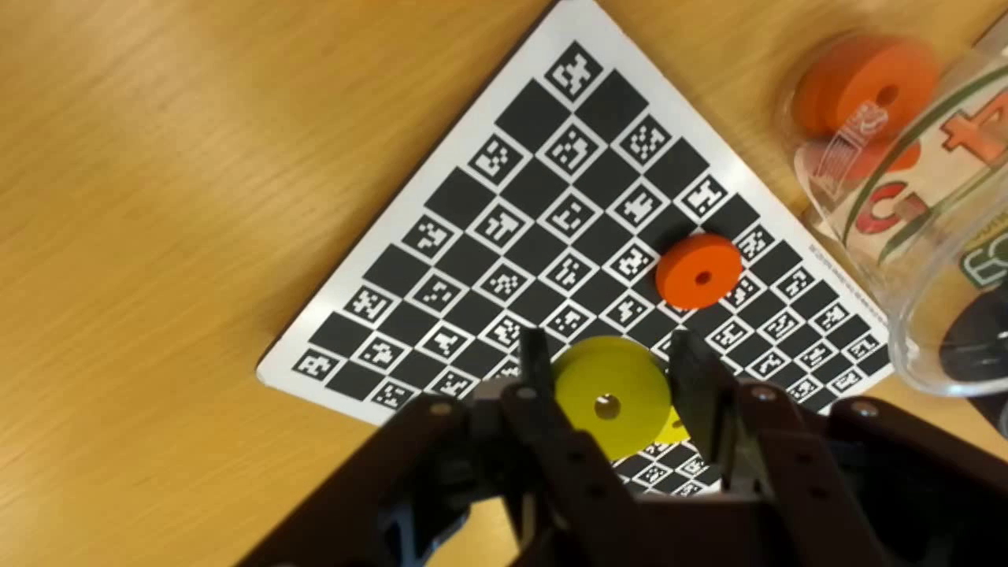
- Determine whether the orange disc at (682, 278) is wider than 1.7 cm.
- yes
- between the orange disc at (682, 278) and the yellow disc at (587, 402) which is further from camera
- the orange disc
- Please give distance of the yellow disc at (587, 402) from the orange disc at (682, 278).
- 10.8 cm
- Need depth of the board at (488, 236) from the camera.
- 22.6 cm
